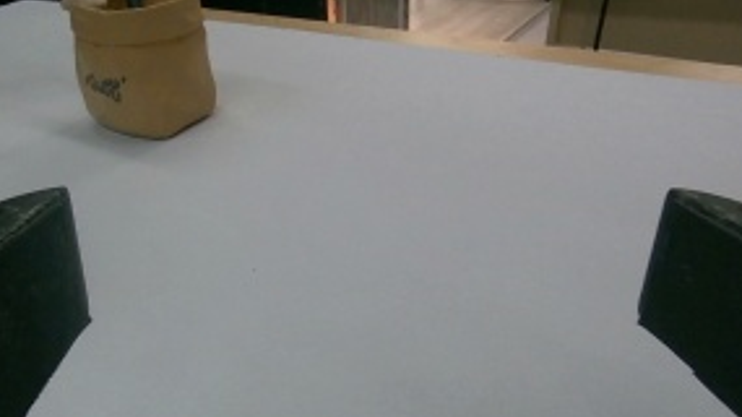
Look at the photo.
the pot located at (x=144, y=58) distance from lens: 31.3 centimeters
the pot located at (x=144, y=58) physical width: 7.8 centimeters
